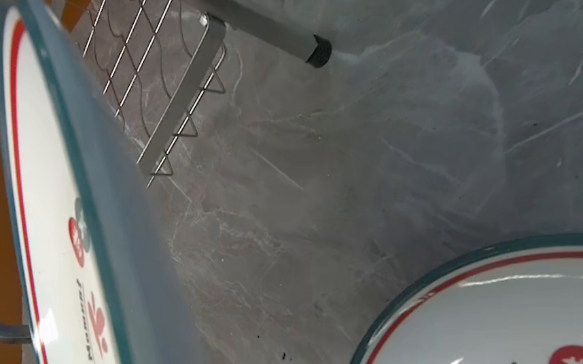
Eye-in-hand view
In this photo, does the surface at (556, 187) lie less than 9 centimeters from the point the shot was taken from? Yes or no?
no
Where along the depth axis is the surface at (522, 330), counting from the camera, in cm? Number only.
18.5
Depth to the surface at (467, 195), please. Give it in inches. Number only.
8.8
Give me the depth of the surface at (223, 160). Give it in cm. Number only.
35.6
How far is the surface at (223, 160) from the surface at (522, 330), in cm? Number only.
23.3
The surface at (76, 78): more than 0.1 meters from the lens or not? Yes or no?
no
